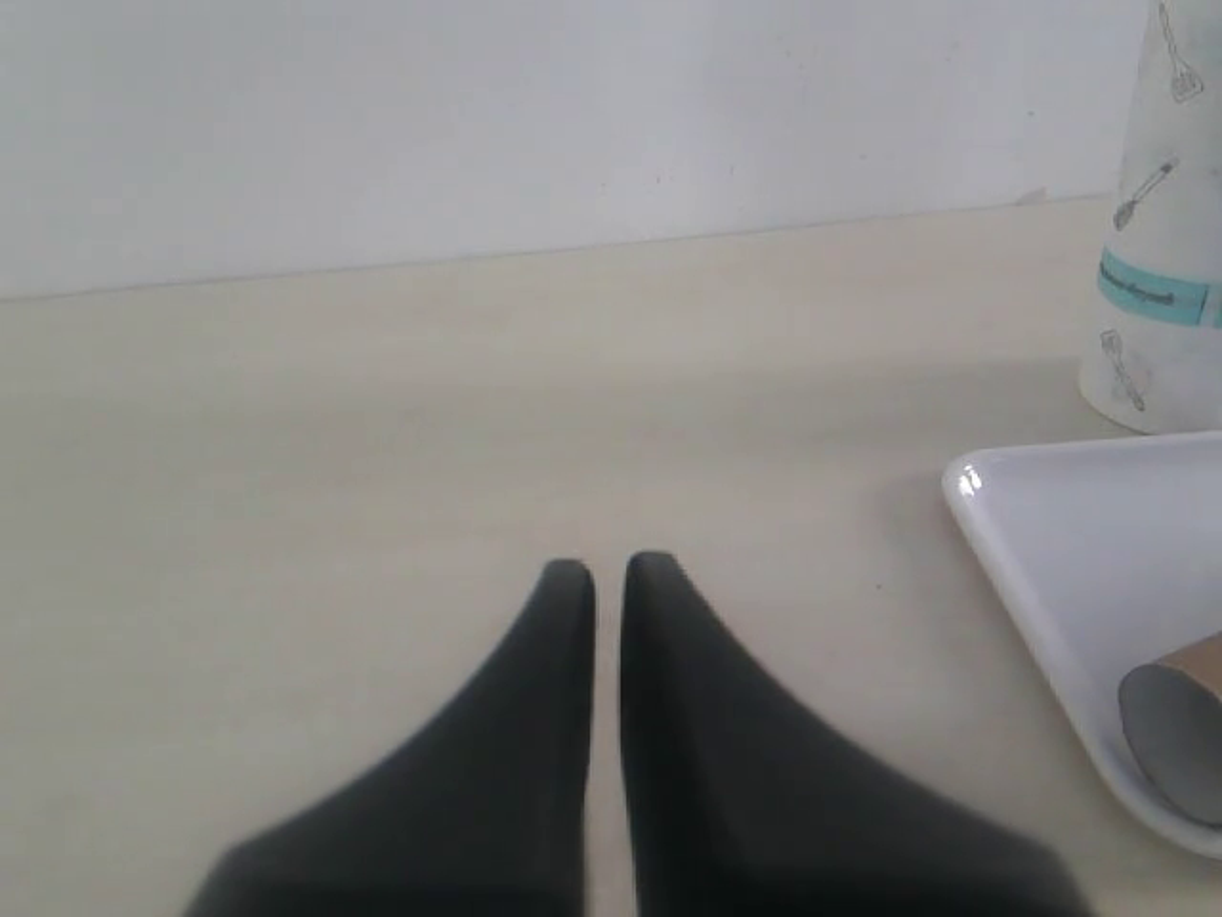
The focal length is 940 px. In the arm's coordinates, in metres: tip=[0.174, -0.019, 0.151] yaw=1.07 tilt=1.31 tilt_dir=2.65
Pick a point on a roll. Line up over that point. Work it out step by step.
Roll: at (1165, 232)
Going straight down, the gripper lands: below the image
Offset right in the image ≈ 0.229 m
Offset up in the image ≈ 0.290 m
Image right, in the arm's axes = (cos(yaw), sin(yaw)) = (cos(1.07), sin(1.07)) = (0.480, 0.877)
Image up, in the arm's axes = (-sin(yaw), cos(yaw)) = (-0.877, 0.480)
Move = offset right * image right + offset up * image up = 0.229 * (0.480, 0.877) + 0.290 * (-0.877, 0.480) = (-0.144, 0.340) m
Goal = tip + move = (0.174, -0.019) + (-0.144, 0.340) = (0.030, 0.321) m
Distance to move = sqrt((-0.144)^2 + 0.340^2) = 0.369 m
Lined up before moving (within 0.02 m)? 0.369 >= 0.02, so no
